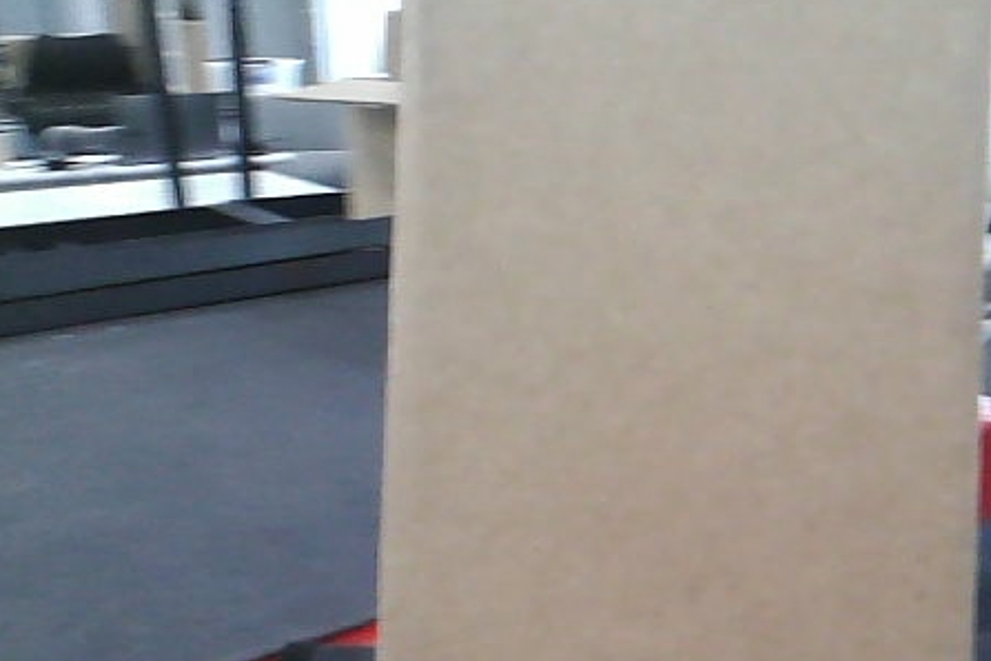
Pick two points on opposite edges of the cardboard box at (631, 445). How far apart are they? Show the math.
Physical size ≈ 5.0 cm
Edges: (386, 435), (975, 459)
Size in the image = √((975 - 386)² + (459 - 435)²) = 589 px
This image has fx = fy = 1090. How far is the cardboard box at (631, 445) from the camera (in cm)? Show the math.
Depth = focal length × physical size / size in the image = 1090 × 5.0 / 589 = 9.3 cm
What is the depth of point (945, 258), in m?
0.091
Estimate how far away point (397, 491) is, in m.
0.093
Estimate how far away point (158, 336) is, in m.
1.023
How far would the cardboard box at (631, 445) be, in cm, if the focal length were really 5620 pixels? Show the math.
Depth = focal length × physical size / size in the image = 5620 × 5.0 / 589 = 47.7 cm
